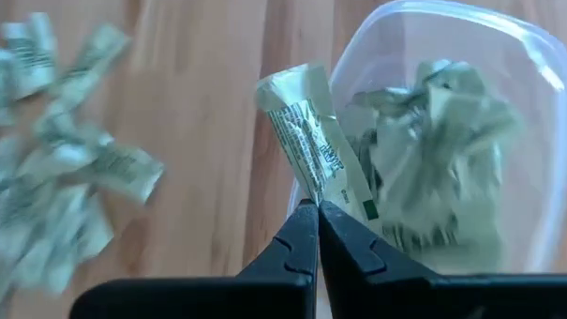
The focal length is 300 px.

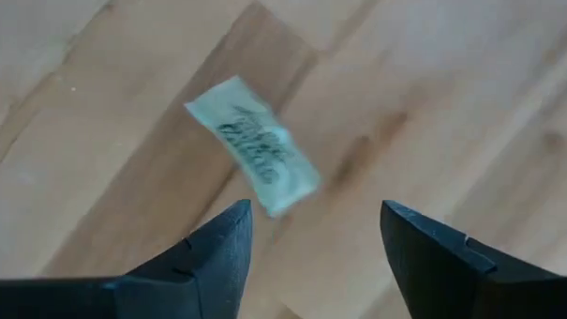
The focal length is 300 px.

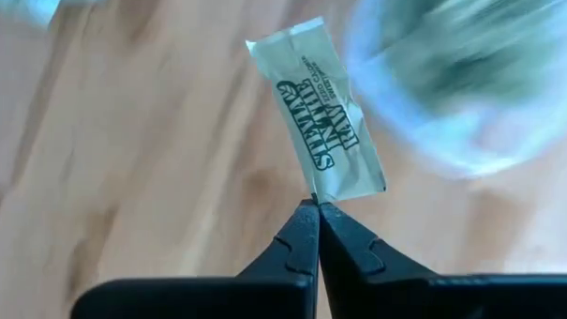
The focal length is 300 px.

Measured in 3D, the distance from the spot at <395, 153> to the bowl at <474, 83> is 6.0 centimetres.
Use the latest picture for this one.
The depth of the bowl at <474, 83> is 16.5 centimetres.
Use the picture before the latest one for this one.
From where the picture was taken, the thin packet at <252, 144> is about 13.6 centimetres away.
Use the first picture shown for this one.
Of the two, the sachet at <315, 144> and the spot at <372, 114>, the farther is the spot at <372, 114>.
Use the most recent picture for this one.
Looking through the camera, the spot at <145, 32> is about 14.4 centimetres away.
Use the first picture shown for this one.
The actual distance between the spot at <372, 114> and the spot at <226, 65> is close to 9.8 centimetres.
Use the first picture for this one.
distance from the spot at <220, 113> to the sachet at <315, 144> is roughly 9.4 centimetres
